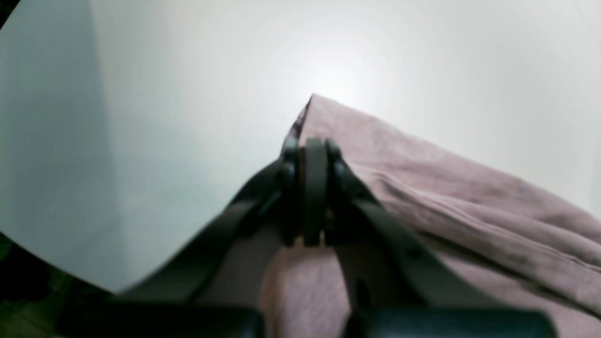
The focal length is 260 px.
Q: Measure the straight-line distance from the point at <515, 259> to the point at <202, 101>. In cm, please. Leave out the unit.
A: 23.3
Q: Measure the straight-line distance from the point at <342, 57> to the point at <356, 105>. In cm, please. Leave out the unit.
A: 3.8
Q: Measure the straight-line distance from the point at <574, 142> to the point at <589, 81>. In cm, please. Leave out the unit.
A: 6.2
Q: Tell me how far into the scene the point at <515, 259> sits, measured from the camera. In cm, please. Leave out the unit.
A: 16.8
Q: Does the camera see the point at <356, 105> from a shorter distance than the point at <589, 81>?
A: yes
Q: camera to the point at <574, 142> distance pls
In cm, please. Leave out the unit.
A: 20.3
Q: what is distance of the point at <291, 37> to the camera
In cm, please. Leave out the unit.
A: 18.5
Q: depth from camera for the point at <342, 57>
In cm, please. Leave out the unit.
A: 18.8
